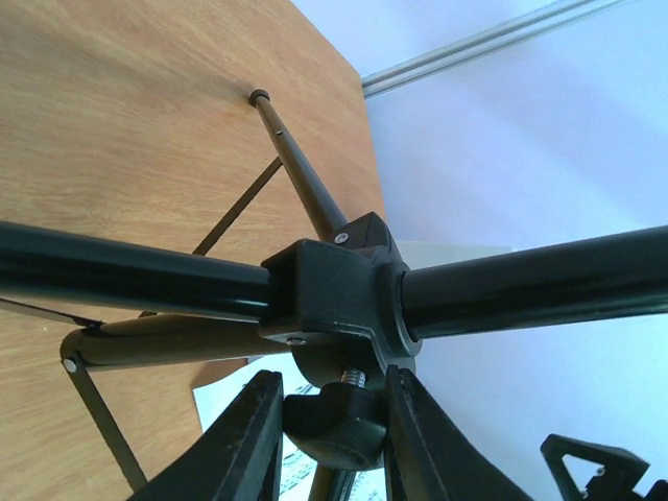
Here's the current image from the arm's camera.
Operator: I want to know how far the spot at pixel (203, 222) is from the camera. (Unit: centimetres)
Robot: Approximately 30.1 centimetres.
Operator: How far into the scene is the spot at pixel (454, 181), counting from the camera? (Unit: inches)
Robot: 28.2 inches from the camera.
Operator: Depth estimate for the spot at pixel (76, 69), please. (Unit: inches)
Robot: Its depth is about 9.1 inches.
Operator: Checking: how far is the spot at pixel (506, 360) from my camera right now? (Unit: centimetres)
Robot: I'd estimate 67.7 centimetres.
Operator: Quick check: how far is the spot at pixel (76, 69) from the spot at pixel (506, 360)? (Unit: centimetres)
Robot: Around 68.9 centimetres.
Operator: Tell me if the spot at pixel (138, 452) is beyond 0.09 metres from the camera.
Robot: yes
